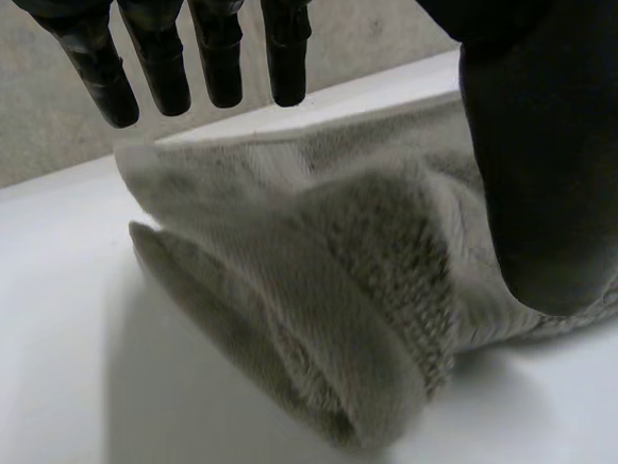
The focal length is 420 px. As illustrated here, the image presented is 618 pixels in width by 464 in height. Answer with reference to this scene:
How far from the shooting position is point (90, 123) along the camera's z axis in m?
0.570

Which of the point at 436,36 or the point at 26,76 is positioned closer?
the point at 26,76

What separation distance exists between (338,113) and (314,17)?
0.584ft

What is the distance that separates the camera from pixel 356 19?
0.672 m

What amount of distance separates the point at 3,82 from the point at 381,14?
0.558m

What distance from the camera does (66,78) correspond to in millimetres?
540

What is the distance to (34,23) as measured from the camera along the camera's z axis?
50.8cm

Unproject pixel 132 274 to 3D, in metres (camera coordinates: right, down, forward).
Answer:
(-0.165, 0.039, 0.385)

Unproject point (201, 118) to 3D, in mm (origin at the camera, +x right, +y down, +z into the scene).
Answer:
(-162, -171, 626)

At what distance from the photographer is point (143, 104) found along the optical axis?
58.7 cm

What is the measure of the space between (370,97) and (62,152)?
44.3 centimetres

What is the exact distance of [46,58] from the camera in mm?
524

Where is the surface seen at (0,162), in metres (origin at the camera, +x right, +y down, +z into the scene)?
(-0.412, -0.093, 0.542)

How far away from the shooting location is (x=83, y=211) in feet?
1.552

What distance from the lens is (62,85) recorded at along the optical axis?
1.774 ft

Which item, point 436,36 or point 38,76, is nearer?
point 38,76

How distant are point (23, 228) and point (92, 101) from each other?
205mm

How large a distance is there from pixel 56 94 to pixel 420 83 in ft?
1.683

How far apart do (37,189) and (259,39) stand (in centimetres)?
37.3

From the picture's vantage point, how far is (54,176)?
1.820 feet
